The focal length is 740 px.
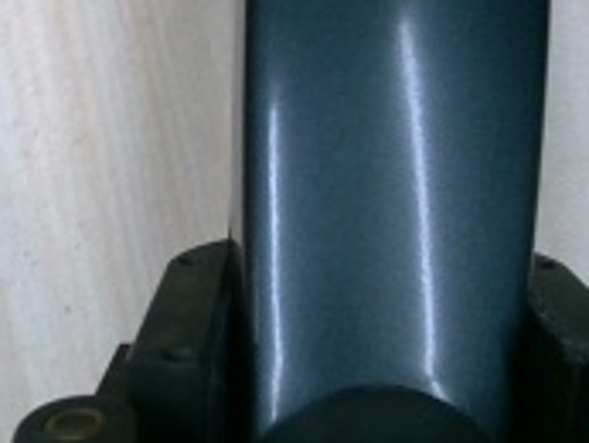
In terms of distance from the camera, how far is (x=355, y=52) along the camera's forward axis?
0.264ft

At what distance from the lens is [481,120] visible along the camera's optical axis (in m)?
0.081

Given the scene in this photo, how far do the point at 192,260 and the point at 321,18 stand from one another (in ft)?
0.118

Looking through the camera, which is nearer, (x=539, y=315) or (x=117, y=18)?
(x=539, y=315)

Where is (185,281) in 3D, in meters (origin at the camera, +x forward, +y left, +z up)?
(0.091, 0.013, -0.007)

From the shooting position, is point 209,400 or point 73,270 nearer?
point 209,400

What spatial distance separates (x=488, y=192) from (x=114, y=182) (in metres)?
0.103

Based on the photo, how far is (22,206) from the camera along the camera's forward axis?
0.163 meters

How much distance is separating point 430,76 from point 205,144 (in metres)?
0.090

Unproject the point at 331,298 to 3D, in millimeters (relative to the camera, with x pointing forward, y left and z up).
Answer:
(79, -4, -8)

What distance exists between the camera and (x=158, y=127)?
16.4 centimetres

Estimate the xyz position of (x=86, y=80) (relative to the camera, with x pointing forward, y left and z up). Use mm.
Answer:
(163, 45, 31)

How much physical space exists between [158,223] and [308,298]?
91 millimetres

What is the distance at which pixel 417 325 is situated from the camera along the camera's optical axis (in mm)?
79

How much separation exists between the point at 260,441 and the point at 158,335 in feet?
0.052

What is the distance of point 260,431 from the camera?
0.078 metres

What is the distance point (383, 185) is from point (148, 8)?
102 millimetres

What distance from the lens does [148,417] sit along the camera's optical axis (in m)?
0.072

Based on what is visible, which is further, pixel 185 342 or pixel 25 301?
pixel 25 301

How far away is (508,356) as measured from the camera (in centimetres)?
8.2

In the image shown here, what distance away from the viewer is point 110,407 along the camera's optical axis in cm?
7.2
